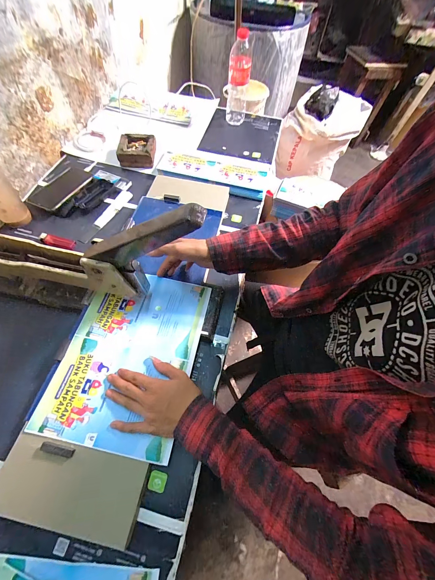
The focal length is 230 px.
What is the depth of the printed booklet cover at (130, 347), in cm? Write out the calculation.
Endpoints: (150, 275), (105, 452)
True span ≈ 32.8 cm
Apparent span = √((150 - 105)² + (452 - 275)²) = 183 px
Distance = focal length · true span / apparent span = 230 · 32.8 / 183 = 41.2 cm
